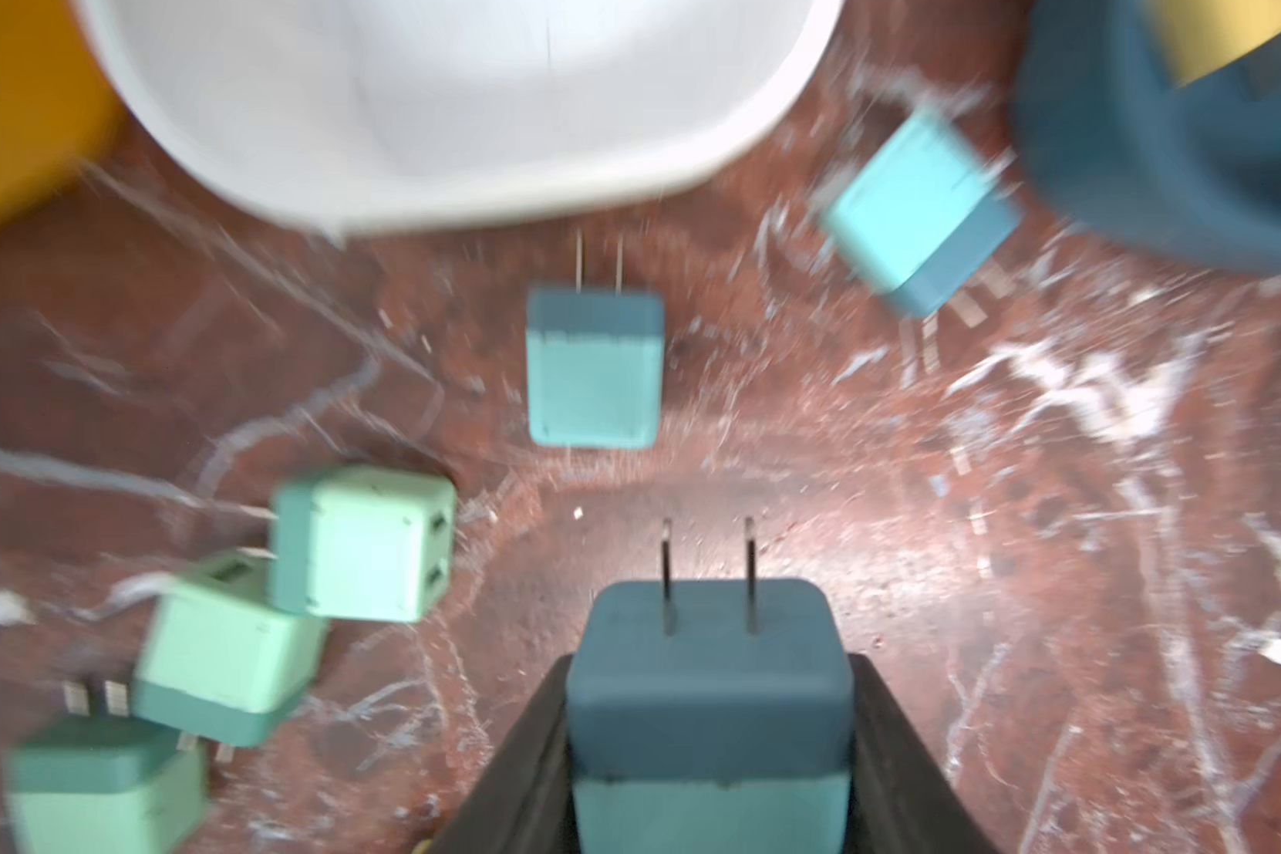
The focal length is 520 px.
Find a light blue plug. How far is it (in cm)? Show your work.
Position in the image: (708, 698)
Opposite edges: (566, 700), (854, 700)
Span in the image = 854 - 566 = 288 px
True span: about 4.0 cm
Depth = focal length * true span / span in the image = 520 * 4.0 / 288 = 7.2 cm
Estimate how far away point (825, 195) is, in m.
0.182
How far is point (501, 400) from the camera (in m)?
0.185
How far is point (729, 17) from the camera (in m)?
0.171
